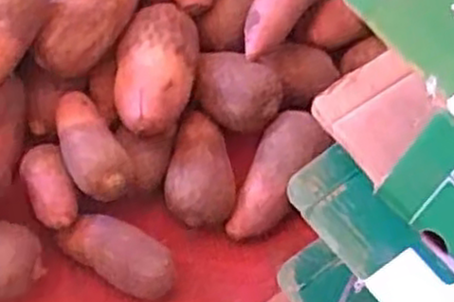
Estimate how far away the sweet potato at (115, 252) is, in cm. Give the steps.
Edge pixels: (74, 222), (171, 288)
True size ≈ 12.2 cm
Apparent size = √((171 - 74)² + (288 - 222)²) = 117 px
Focal length ≈ 740 px
Depth = focal length × true size / apparent size = 740 × 12.2 / 117 = 77.2 cm
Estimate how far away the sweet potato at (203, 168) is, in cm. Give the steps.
Edge pixels: (198, 110), (197, 227)
True size ≈ 12.7 cm
Apparent size = √((198 - 197)² + (227 - 110)²) = 117 px
Depth = focal length × true size / apparent size = 740 × 12.7 / 117 = 80.3 cm
